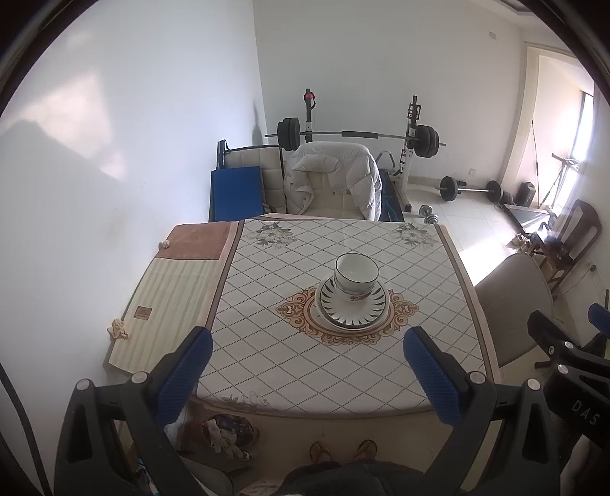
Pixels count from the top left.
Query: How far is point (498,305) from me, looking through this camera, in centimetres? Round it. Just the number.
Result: 68
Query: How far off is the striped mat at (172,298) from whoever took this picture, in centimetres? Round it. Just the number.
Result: 69
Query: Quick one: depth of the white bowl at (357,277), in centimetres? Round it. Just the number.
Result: 57
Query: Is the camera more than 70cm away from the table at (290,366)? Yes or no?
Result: no
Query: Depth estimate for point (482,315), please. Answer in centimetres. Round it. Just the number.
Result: 57
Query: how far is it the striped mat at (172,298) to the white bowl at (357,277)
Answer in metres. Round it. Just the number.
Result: 0.60
